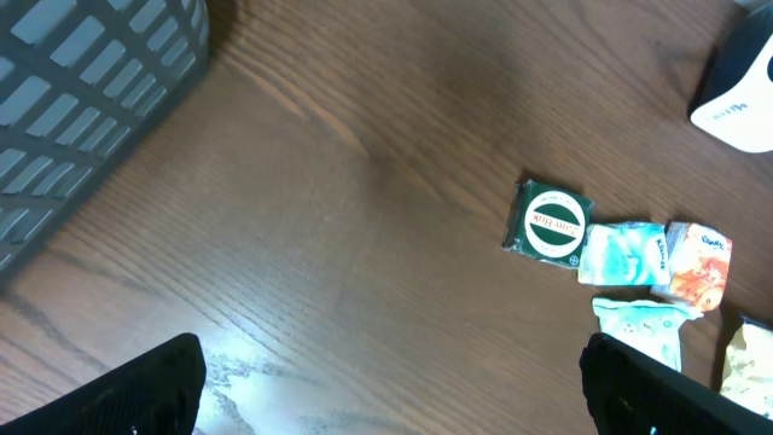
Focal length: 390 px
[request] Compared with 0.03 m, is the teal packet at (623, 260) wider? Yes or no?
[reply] yes
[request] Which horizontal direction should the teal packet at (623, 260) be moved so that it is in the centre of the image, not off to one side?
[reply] left
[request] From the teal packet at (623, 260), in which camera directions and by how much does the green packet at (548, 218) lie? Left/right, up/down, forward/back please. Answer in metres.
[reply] left by 0.065 m; up by 0.036 m; back by 0.002 m
